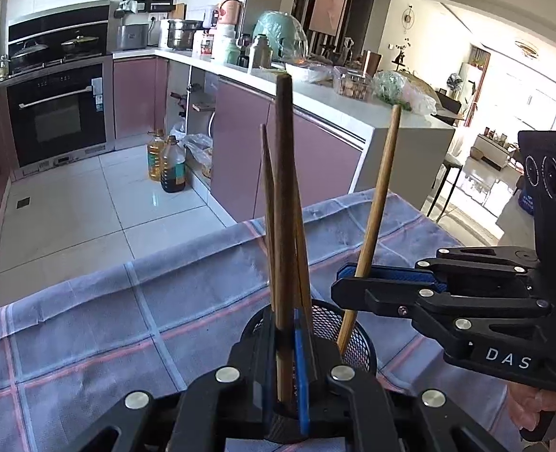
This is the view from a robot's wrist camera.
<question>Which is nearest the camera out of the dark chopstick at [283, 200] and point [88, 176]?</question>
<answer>dark chopstick at [283, 200]</answer>
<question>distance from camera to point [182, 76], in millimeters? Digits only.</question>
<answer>1564</answer>
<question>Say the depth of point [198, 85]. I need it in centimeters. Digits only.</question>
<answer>147.6</answer>
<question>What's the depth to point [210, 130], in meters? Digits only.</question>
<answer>1.545</answer>
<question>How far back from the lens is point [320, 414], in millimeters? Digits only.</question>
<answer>63</answer>
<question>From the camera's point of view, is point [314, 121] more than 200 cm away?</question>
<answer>nope</answer>
